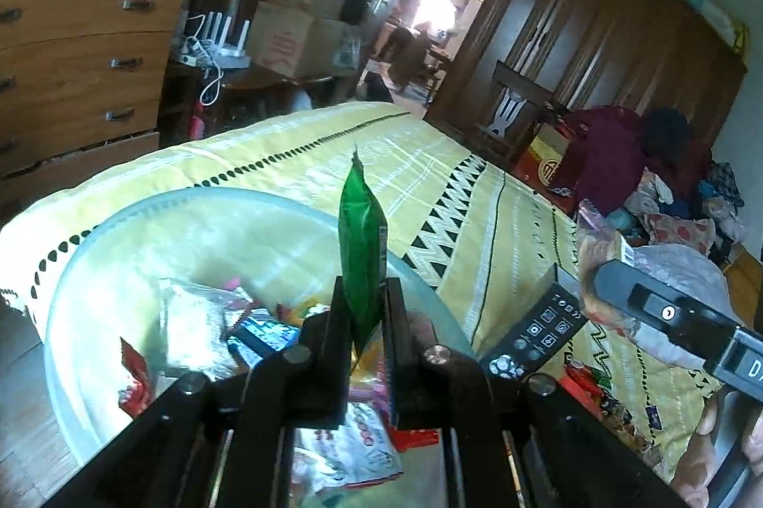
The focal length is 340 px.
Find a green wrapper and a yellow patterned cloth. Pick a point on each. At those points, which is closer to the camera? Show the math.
Green wrapper: pixel (361, 221), depth ~ 9.4 cm
Yellow patterned cloth: pixel (474, 231), depth ~ 78.6 cm
Compare the depths: 9.4 < 78.6
Closer to the camera: green wrapper
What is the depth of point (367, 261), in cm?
9.6
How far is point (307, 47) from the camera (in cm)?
146.5
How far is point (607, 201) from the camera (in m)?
1.503
